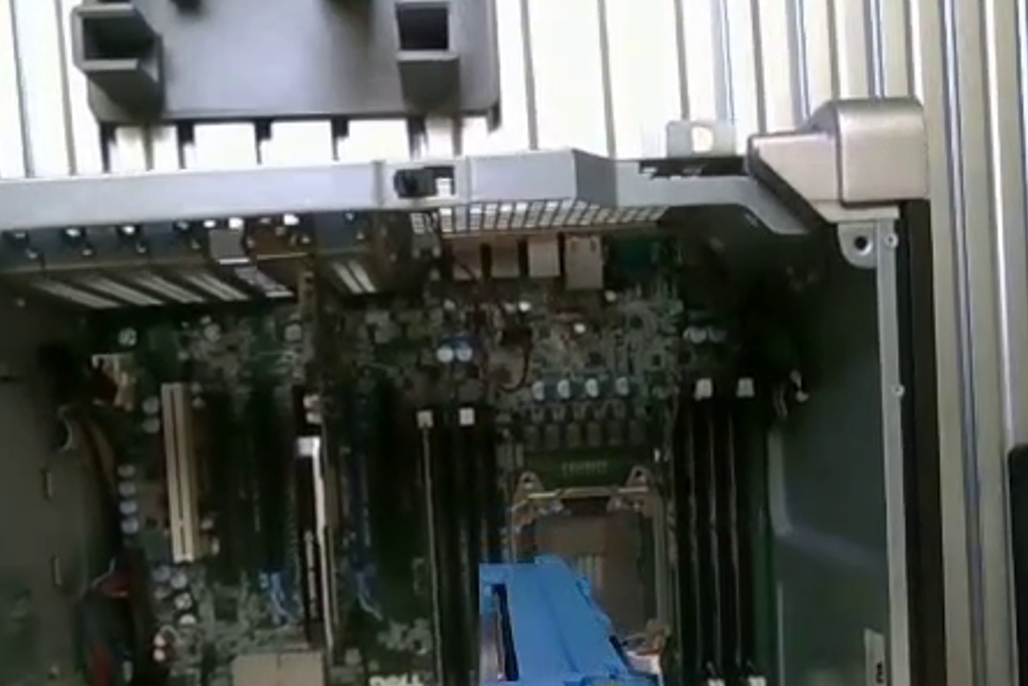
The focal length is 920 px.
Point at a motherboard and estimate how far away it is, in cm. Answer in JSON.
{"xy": [332, 443], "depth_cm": 39.5}
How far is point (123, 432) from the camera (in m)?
0.450
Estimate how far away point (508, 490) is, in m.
0.458
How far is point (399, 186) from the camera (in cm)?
29.9
